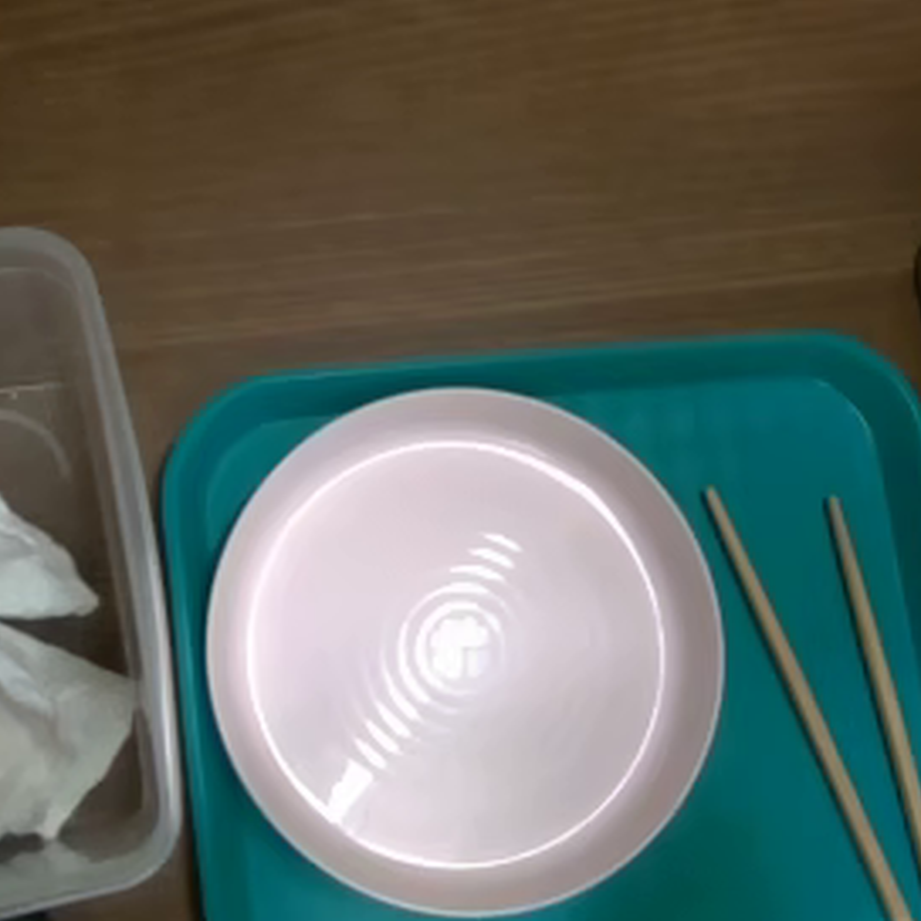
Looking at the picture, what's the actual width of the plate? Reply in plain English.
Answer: The real width of the plate is roughly 18.7 cm.
